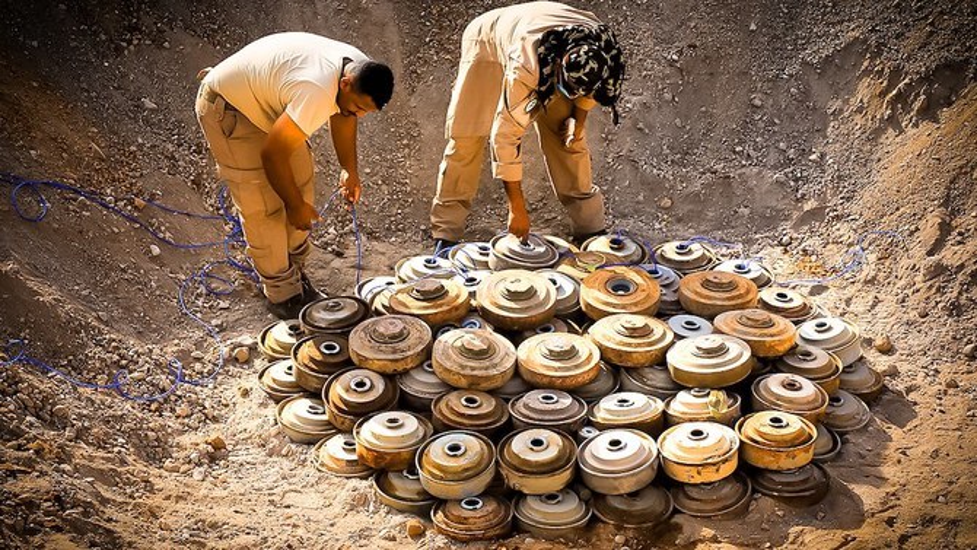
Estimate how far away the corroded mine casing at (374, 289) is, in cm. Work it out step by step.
Opposite edges: (355, 288), (394, 288)
Real size ≈ 25.3 cm
Size in the image = 394 − 355 = 39 px
Focal length ≈ 960 px
Depth = focal length × real size / size in the image = 960 × 25.3 / 39 = 622.8 cm
